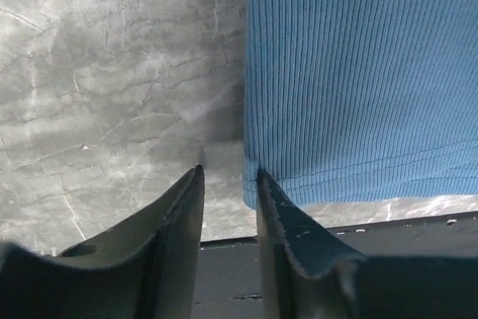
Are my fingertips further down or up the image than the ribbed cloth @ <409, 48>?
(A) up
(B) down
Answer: B
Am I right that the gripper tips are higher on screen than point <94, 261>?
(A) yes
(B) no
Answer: A
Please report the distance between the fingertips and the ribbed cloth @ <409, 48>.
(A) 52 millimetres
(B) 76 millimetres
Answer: B
